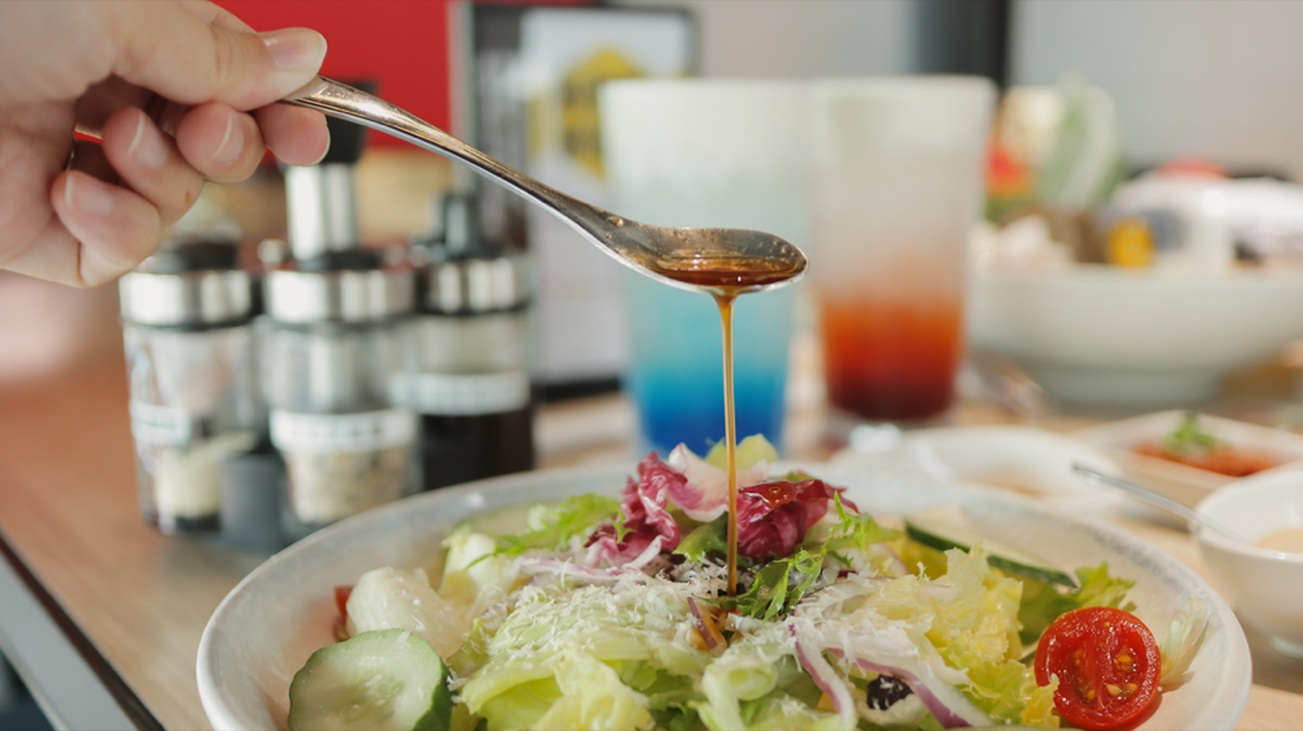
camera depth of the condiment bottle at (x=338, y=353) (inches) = 17
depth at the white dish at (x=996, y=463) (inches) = 19
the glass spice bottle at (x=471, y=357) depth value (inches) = 19
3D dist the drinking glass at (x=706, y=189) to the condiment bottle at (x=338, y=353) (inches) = 6
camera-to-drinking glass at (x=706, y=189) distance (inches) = 19
